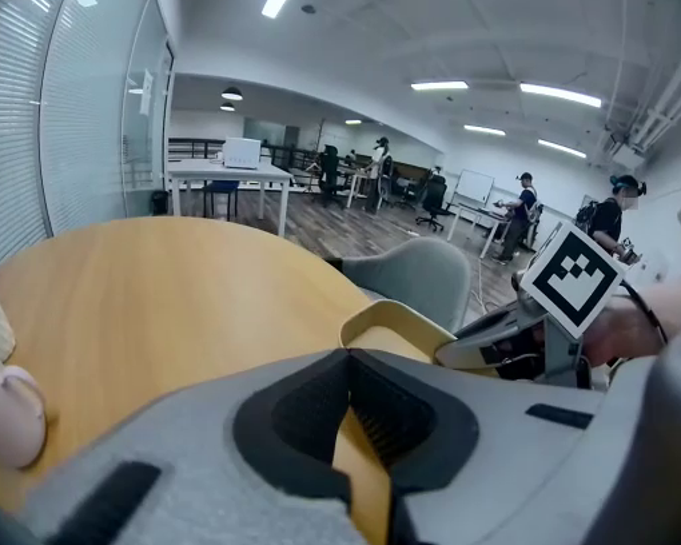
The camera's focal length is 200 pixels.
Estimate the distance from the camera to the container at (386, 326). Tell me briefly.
It's roughly 0.26 metres from the lens.
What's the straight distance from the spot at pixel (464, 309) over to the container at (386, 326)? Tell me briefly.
approx 0.40 metres
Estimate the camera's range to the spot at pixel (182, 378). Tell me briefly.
Its depth is about 0.18 metres.
